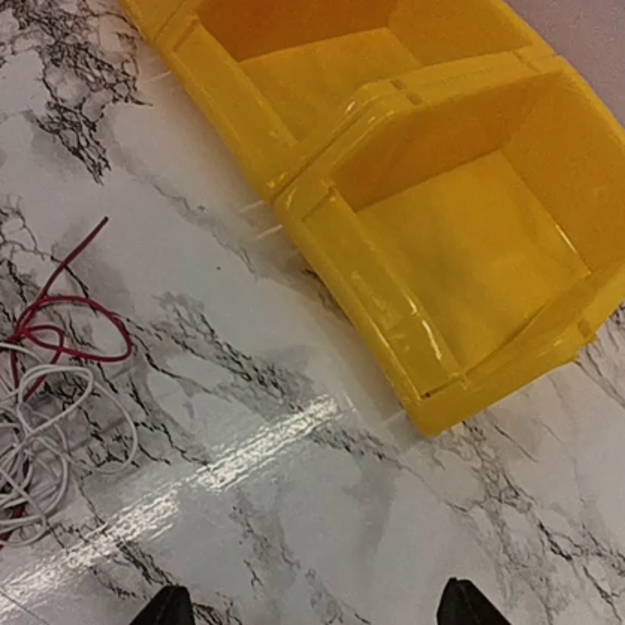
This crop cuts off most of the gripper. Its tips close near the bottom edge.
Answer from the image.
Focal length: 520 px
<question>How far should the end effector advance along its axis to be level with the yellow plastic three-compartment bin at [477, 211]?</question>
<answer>Around 22.0 cm.</answer>
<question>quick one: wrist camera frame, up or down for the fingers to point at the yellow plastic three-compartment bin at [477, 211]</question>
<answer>Up.</answer>
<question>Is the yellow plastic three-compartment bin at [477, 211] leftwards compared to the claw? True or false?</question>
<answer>False.</answer>
